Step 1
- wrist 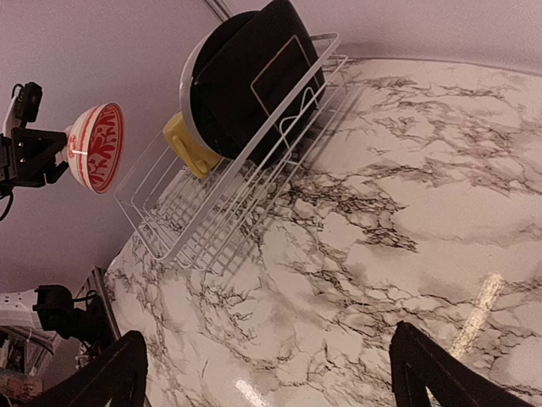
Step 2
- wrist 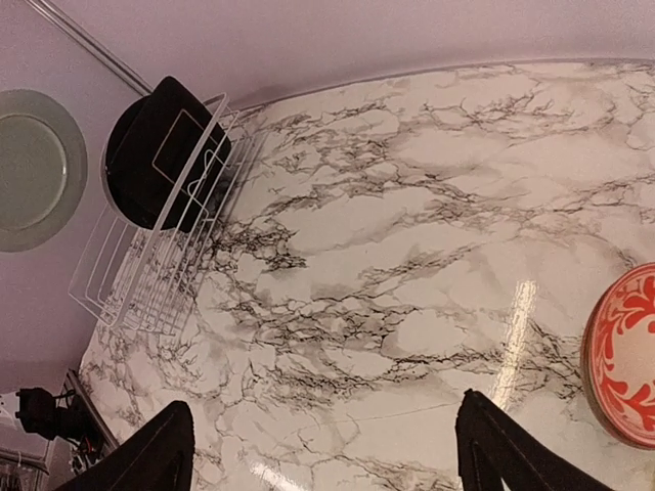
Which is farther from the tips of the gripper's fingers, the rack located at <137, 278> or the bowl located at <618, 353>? rack
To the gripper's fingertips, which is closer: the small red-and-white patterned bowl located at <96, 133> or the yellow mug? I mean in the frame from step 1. small red-and-white patterned bowl
